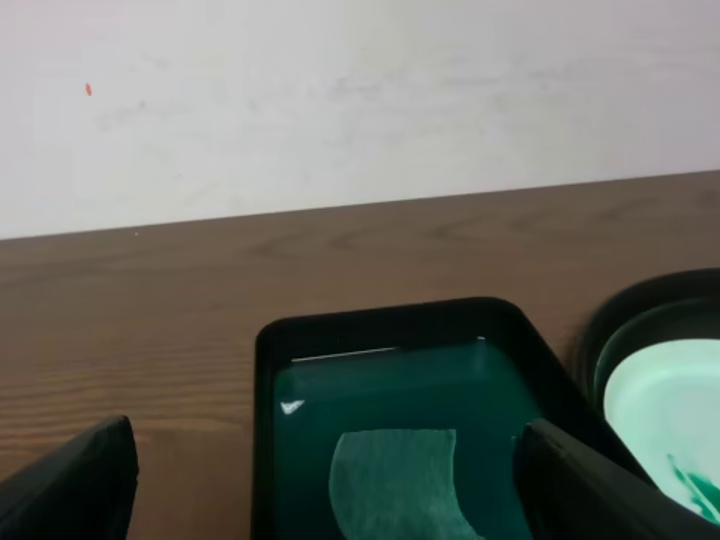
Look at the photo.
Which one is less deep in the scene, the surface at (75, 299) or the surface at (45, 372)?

The surface at (45, 372)

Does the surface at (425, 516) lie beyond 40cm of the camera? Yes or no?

No

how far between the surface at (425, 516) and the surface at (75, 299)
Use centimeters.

38.5cm

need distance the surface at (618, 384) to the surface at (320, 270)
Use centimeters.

27.1cm

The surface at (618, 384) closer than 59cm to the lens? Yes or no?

Yes

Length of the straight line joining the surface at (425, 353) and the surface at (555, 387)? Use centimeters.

9.6cm

